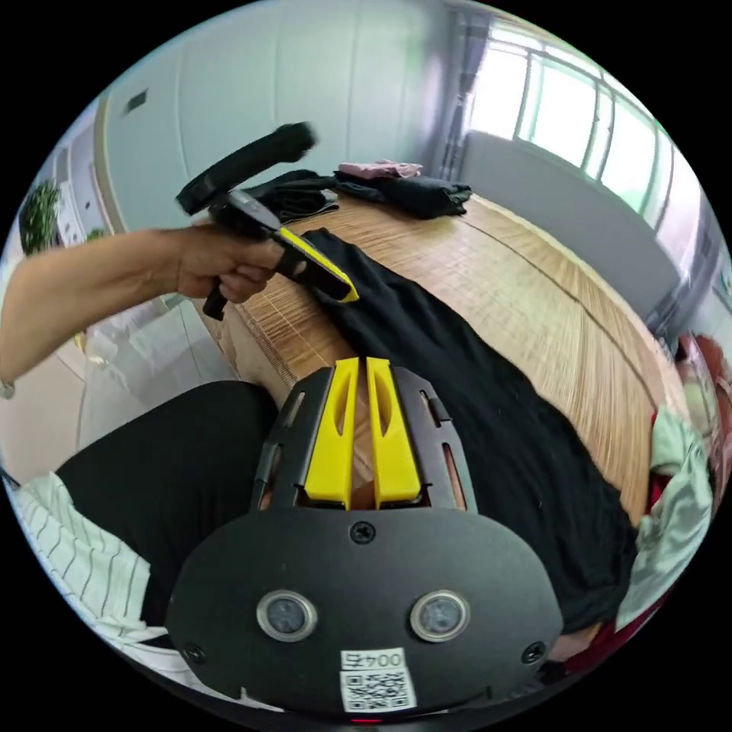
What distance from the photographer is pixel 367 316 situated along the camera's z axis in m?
0.32

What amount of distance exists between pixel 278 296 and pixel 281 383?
0.17 meters

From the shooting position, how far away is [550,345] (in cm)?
36.5

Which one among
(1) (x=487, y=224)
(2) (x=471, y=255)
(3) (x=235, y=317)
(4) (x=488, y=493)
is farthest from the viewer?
(1) (x=487, y=224)

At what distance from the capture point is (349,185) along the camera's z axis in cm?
70.7

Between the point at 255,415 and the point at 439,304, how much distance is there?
13.18 inches

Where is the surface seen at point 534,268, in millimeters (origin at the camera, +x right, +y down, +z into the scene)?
(616, -379, 576)

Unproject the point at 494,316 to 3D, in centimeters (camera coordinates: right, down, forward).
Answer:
(26.1, -11.2, 38.0)

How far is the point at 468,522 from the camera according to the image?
0.146ft

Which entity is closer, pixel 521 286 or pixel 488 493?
pixel 488 493

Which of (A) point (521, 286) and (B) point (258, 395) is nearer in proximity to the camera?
(B) point (258, 395)

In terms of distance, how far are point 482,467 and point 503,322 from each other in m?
0.31

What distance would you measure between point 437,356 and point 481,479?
0.556 feet

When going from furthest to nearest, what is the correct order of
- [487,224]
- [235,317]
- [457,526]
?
[487,224] > [235,317] > [457,526]

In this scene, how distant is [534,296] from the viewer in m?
0.46

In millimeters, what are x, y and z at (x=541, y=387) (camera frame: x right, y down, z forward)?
(311, 28, 301)

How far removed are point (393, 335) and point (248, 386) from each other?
0.22 m

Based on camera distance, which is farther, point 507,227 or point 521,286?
point 507,227

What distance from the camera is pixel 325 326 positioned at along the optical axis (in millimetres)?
310

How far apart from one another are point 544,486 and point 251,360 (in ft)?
1.53

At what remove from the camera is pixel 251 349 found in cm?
30.5

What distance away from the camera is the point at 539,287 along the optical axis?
499 mm

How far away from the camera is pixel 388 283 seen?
1.233 ft
